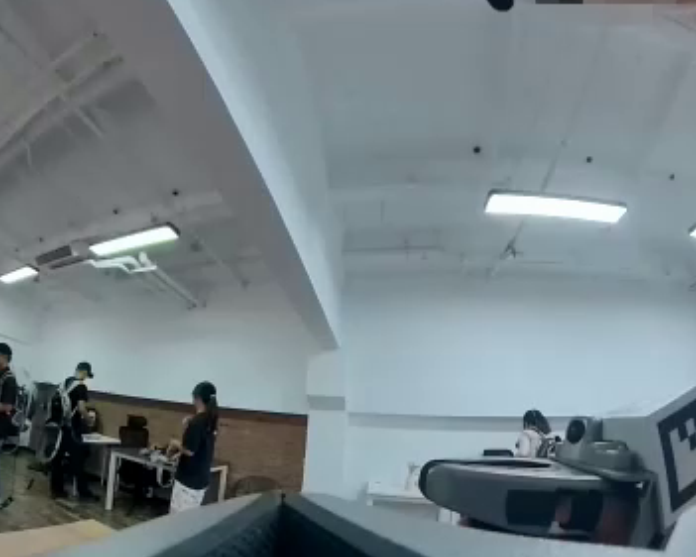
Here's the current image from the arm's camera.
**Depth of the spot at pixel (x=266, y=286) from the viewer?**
Roughly 3.83 m from the viewpoint.

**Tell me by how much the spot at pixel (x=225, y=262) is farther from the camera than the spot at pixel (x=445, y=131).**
Looks like 1.05 m.

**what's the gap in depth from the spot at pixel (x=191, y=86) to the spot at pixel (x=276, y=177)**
My estimate is 0.52 m.

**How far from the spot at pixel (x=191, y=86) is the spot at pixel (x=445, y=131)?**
They're about 2.08 m apart.

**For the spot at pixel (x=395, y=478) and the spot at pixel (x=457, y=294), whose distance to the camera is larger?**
Probably the spot at pixel (x=457, y=294).

